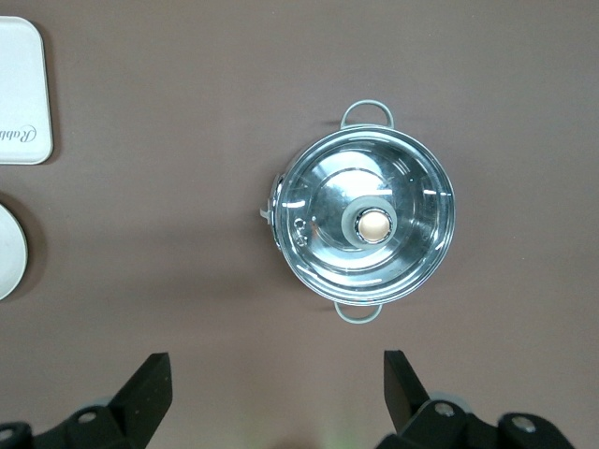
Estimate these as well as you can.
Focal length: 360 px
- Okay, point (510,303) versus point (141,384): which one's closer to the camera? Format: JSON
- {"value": "point (141,384)"}
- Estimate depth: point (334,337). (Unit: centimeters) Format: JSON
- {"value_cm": 64.8}
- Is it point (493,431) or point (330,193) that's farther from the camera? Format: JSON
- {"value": "point (330,193)"}
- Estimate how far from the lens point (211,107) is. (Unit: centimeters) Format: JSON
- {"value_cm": 57.9}
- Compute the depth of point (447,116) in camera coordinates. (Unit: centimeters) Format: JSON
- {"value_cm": 58.7}
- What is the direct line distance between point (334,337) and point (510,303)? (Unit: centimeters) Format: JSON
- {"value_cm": 32.0}
